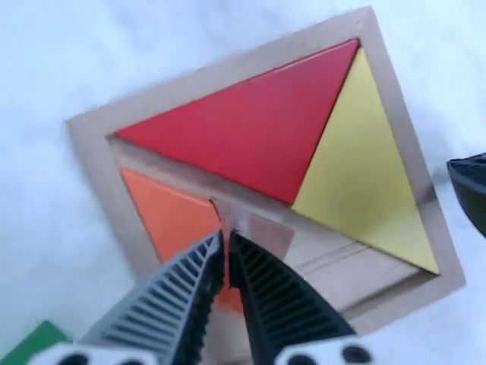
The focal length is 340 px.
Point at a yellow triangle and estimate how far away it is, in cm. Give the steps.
Location: (355, 190)
Endpoints: (297, 195), (401, 160)
Apparent span = √((401 - 297)² + (195 - 160)²) = 110 px
Physical span ≈ 4.4 cm
Distance from the camera = focal length · physical span / apparent span = 340 · 4.4 / 110 = 13.6 cm
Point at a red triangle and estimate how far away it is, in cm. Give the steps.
Location: (254, 132)
Endpoints: (236, 84), (280, 199)
Apparent span = √((280 - 236)² + (199 - 84)²) = 123 px
Physical span ≈ 4.6 cm
Distance from the camera = focal length · physical span / apparent span = 340 · 4.6 / 123 = 12.7 cm
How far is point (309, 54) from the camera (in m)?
0.129
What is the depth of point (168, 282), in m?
0.096
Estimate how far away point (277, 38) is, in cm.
13.5
